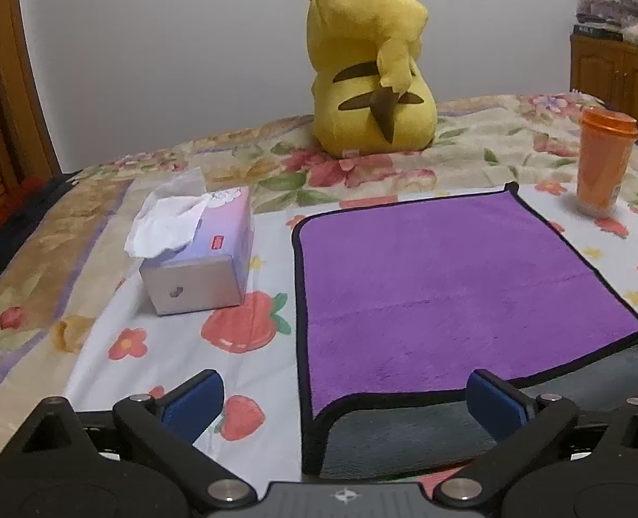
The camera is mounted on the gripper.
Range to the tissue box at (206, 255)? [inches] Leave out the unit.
13
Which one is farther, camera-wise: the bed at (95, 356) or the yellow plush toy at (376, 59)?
yellow plush toy
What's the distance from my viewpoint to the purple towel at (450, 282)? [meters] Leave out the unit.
0.35
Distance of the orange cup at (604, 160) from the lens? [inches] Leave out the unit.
15
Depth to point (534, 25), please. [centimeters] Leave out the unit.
145
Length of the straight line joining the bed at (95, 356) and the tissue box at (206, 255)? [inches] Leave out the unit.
6
